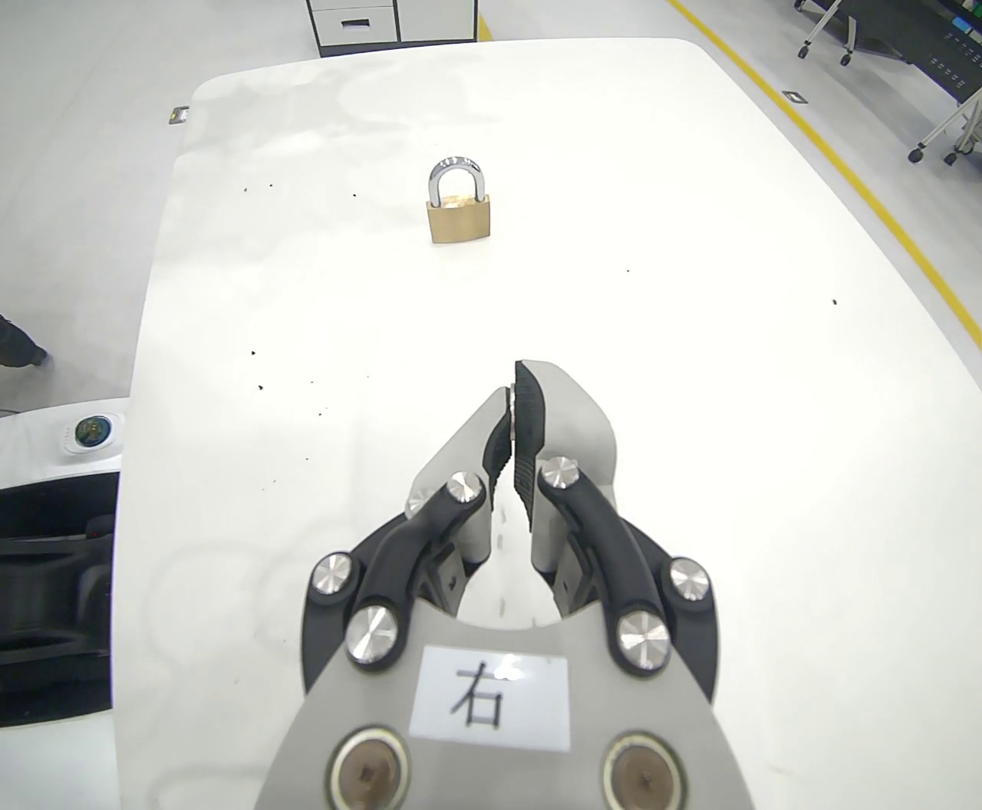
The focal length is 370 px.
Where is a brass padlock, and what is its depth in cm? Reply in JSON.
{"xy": [455, 218], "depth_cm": 25.8}
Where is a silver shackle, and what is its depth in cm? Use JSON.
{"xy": [445, 164], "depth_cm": 23.8}
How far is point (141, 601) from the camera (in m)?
0.170
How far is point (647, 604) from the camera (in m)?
0.060
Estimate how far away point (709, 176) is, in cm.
32.0
